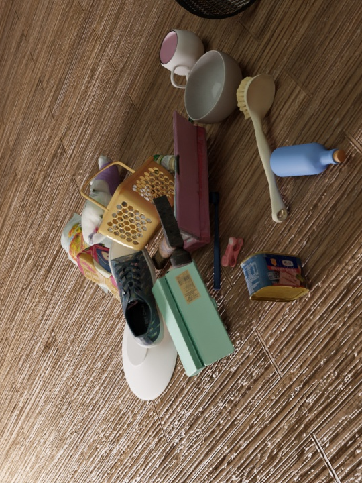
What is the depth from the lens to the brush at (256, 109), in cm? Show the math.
Edges: (261, 73), (276, 222)
Physical size parallel to the image plane: about 25.1 cm
Size in pixels = sqrt((276 - 261)^2 + (222 - 73)^2) = 150 px
Focal length: about 620 px
Distance from the camera = focal length * physical size / size in pixels = 620 * 25.1 / 150 = 103.7 cm
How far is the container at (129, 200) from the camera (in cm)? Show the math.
Edges: (80, 194), (174, 194)
Physical size parallel to the image plane: about 18.9 cm
Size in pixels = 174 - 80 = 94 px
Distance from the camera = focal length * physical size / size in pixels = 620 * 18.9 / 94 = 124.7 cm
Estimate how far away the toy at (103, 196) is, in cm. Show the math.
Edges: (106, 156), (89, 245)
Physical size parallel to the image plane: about 21.7 cm
Size in pixels = sqrt((106 - 89)^2 + (245 - 156)^2) = 91 px
Distance from the camera = focal length * physical size / size in pixels = 620 * 21.7 / 91 = 147.8 cm
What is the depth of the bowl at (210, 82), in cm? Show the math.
Edges: (212, 50), (212, 124)
Physical size parallel to the image plane: about 13.9 cm
Size in pixels = 124 - 50 = 74 px
Distance from the camera = focal length * physical size / size in pixels = 620 * 13.9 / 74 = 116.5 cm
